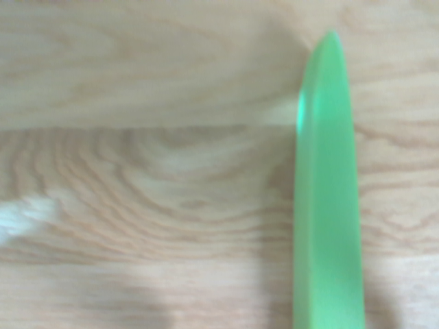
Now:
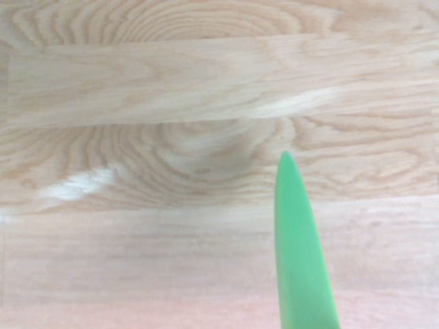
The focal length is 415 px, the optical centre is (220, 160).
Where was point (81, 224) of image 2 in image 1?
[5, 285]
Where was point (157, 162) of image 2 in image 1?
[123, 190]
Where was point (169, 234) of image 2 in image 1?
[140, 302]
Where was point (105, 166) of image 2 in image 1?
[43, 193]
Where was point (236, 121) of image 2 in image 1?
[246, 129]
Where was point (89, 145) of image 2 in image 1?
[17, 162]
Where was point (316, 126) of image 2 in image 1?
[366, 139]
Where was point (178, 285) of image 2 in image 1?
out of view
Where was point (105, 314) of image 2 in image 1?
out of view
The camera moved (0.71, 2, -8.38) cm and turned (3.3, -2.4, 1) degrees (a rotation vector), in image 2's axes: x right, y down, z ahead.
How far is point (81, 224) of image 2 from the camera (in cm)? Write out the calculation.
Match in image 1: (5, 285)
Lens distortion: small
Corrected for the turn = (5, 285) rotated by (-3.3, 2.4, -1) degrees = (25, 312)
Parallax in y = 312 - 224 = 88 px
Pixels from centre = 312 - 160 = 152 px
Depth = (focal length * move down - pixels from centre * move ahead) / parallax = (415 * 2 - 152 * (-8.38)) / 88 = (830 - (-1273.76)) / 88 = 2103.76 / 88 = 23.9 cm
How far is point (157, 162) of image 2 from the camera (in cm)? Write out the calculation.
Match in image 1: (123, 190)
Lens distortion: small
Corrected for the turn = (123, 190) rotated by (-3.3, 2.4, -1) degrees = (141, 215)
Parallax in y = 215 - 162 = 53 px
Pixels from centre = 215 - 160 = 55 px
Depth = (focal length * move down - pixels from centre * move ahead) / parallax = (415 * 2 - 55 * (-8.38)) / 53 = (830 - (-460.9)) / 53 = 1290.9 / 53 = 24.4 cm
